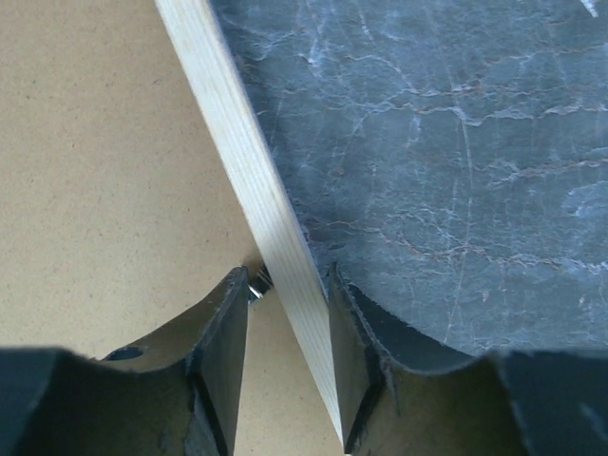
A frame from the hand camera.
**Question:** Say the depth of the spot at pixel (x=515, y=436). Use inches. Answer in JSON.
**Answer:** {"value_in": 1.2}

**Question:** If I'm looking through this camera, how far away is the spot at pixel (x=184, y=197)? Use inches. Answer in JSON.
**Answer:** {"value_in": 6.2}

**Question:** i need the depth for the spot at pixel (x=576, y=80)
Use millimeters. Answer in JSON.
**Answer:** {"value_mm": 154}

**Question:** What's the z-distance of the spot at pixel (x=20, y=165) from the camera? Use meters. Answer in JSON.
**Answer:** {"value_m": 0.154}

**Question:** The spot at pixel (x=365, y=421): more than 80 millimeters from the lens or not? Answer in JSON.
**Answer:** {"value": false}

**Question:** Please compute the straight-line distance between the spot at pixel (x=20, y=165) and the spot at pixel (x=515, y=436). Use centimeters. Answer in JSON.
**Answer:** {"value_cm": 18.0}

